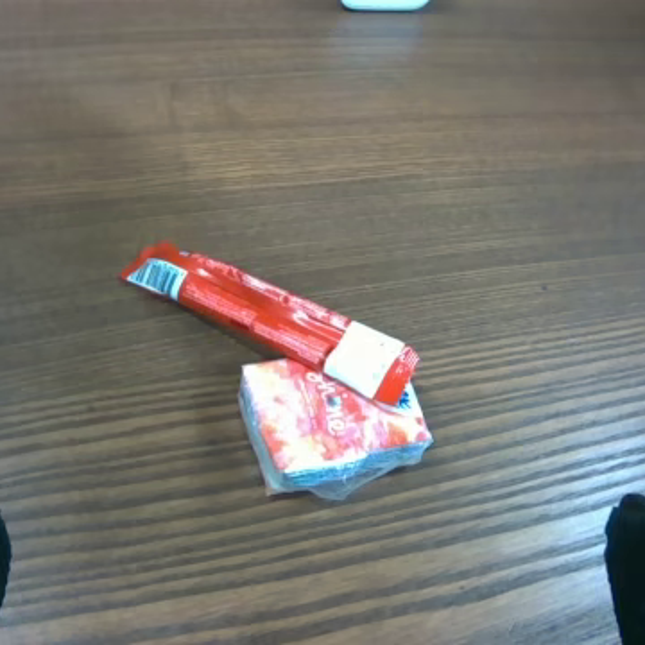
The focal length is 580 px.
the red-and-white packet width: 25 mm
